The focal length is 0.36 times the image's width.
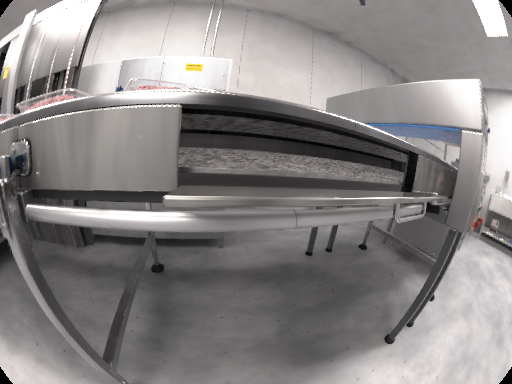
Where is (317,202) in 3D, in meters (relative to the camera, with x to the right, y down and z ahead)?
(0.048, 0.008, 0.142)

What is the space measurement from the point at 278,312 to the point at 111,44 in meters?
3.67

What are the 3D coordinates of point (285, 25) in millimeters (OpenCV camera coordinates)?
(473, -2672, 2131)

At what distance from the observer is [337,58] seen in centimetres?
250.1

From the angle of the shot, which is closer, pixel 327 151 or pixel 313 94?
pixel 327 151

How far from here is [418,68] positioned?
221.8cm

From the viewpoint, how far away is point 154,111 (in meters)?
0.17

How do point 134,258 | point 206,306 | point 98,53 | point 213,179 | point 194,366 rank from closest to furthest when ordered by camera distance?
1. point 213,179
2. point 194,366
3. point 206,306
4. point 134,258
5. point 98,53

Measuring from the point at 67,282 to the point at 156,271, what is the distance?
0.69 m

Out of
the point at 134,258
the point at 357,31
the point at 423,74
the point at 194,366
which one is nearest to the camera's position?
the point at 194,366

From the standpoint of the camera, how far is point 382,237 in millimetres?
1847

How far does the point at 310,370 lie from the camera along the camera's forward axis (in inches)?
20.46

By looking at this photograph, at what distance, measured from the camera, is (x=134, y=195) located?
0.20 meters

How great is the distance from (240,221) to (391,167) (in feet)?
5.48

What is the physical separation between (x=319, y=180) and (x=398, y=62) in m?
4.26

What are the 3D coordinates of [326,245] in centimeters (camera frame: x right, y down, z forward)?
(67.9, 51.6, 166.4)

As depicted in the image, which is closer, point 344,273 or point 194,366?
point 194,366

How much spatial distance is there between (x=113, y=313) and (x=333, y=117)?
122.0cm

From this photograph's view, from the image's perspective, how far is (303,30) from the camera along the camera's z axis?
2.22 metres

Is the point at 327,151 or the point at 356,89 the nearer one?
the point at 327,151

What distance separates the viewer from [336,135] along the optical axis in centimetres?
50.7

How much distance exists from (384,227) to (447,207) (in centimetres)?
203.5

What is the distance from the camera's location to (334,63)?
2515 millimetres
